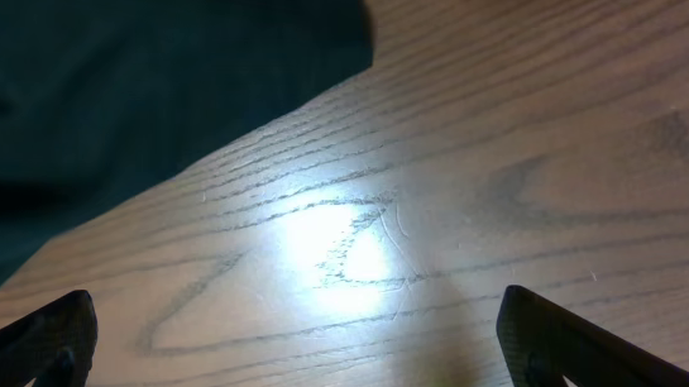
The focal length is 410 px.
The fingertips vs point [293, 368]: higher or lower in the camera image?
higher

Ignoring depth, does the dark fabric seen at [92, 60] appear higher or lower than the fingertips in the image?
higher

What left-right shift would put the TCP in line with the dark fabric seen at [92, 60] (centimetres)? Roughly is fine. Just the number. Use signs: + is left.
10

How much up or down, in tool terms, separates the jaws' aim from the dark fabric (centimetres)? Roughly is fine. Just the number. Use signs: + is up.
4

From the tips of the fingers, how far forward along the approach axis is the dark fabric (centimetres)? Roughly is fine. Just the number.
13

